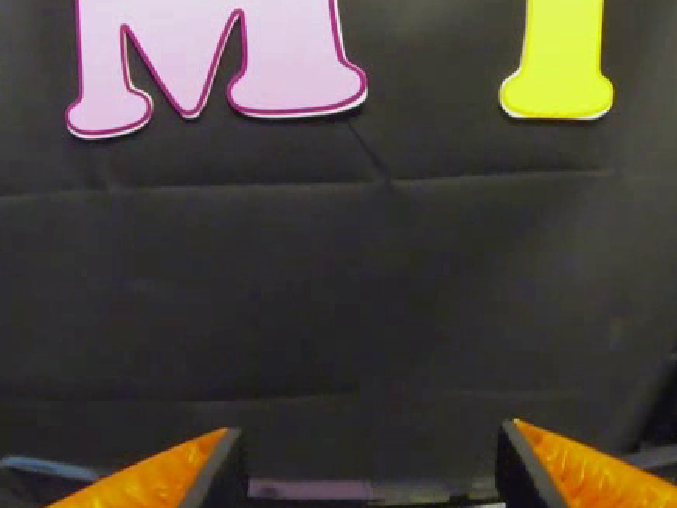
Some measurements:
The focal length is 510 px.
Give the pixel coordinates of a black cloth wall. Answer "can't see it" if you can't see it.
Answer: (329, 277)
